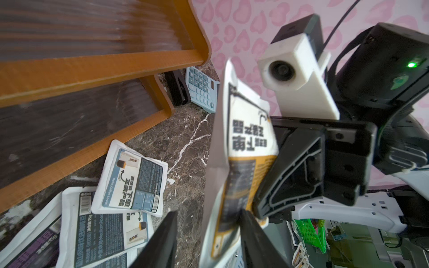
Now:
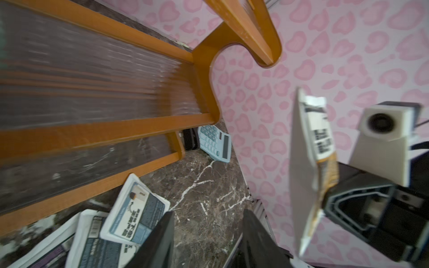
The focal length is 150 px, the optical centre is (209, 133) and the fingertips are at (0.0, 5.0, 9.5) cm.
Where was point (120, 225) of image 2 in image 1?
[114, 196]
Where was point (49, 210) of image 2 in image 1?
[16, 197]
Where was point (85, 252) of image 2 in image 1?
[80, 230]
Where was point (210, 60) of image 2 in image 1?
out of view
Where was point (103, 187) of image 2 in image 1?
[81, 161]
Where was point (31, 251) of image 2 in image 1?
[11, 242]
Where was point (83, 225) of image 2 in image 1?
[69, 204]
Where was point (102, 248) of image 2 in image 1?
[99, 222]
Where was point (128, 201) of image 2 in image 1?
[118, 170]
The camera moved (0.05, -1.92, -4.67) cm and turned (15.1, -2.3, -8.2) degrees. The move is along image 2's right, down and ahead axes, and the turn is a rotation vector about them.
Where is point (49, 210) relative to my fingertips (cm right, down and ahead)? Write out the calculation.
Match in image 1: (16, 197)
Lens distortion: small
With the camera's turn undone = (16, 197) rotated by (-15.1, 2.3, 8.2) degrees = (-3, 213)
Disparity in x = -3 − 49 = -52 px
Pixels from centre = -3 − 209 = -212 px
Depth = (focal length × move right − pixels from centre × move ahead) / disparity = (150 × 0.05 − (-212) × (-4.67)) / (-52) = (7.5 − 990.04) / (-52) = -982.54 / (-52) = 18.9 cm
Right of the camera ≈ -20.2 cm
Down from the camera ≈ 9.1 cm
Offset = (right, down, depth) − fingertips = (-20.2, 9.1, 18.9) − (0.0, 5.0, 9.5) = (-20.2, 4.1, 9.4) cm
Between the fingers? no
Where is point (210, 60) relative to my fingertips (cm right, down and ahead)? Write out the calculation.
Match in image 1: out of view, so can't triangulate
Depth by eye ≈ 28.8 cm
Right of the camera ≈ 0.1 cm
Down from the camera ≈ -13.0 cm
Offset = (right, down, depth) − fingertips = (0.1, -13.0, 28.8) − (0.0, 5.0, 9.5) = (0.1, -18.0, 19.3) cm
Between the fingers? no
